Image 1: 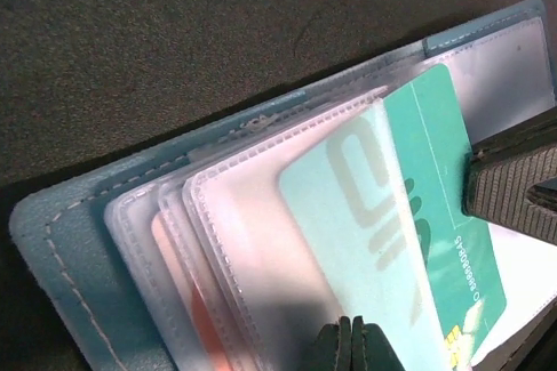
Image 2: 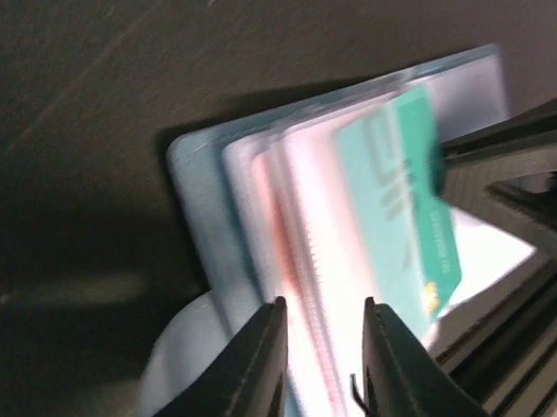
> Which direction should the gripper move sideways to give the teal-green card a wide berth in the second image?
Left
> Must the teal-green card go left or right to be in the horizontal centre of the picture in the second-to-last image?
Left
